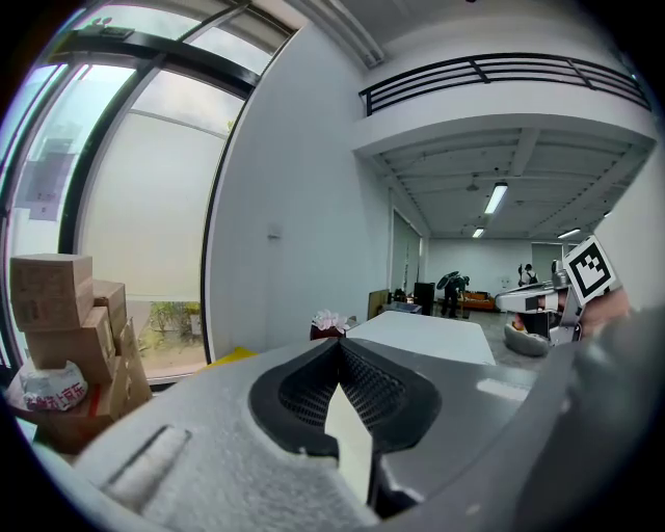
the surface at <239, 211> or the surface at <447, 255> nearer camera: The surface at <239, 211>
the surface at <368, 329>–the surface at <239, 211> distance: 0.93 m
depth to the surface at <361, 192>: 1.74 m
which farther the surface at <275, 261> vs the surface at <373, 127>: The surface at <373, 127>
the surface at <368, 329> distance from viewpoint: 0.71 m
the surface at <378, 299> range from camera: 2.13 m
